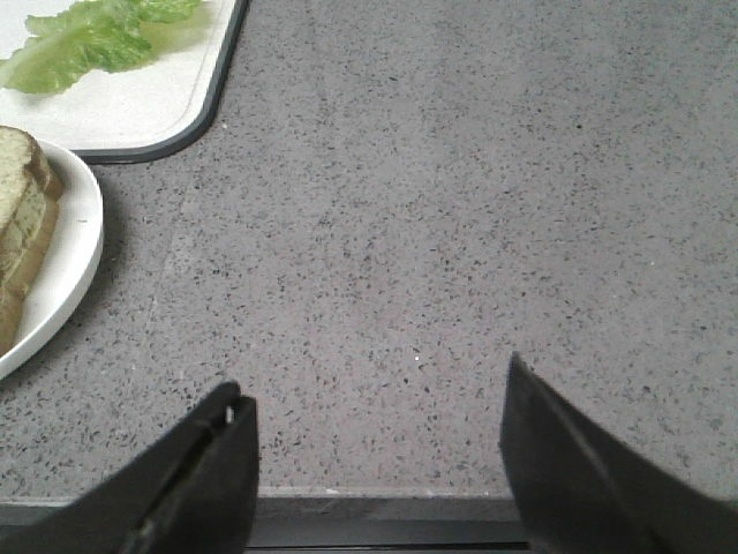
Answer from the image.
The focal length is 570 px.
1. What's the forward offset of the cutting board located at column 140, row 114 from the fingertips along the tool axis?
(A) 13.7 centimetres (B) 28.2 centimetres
B
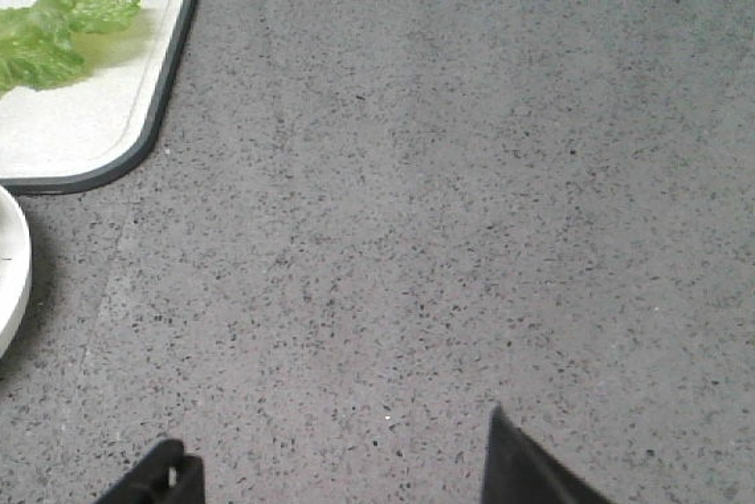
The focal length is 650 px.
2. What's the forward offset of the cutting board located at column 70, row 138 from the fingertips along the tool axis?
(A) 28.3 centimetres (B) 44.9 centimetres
A
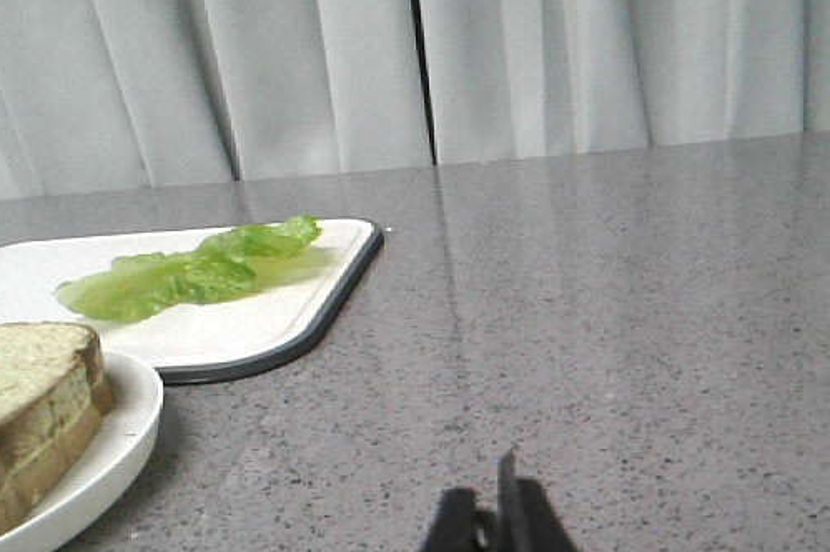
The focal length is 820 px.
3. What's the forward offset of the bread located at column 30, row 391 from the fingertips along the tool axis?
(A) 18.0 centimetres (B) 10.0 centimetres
A
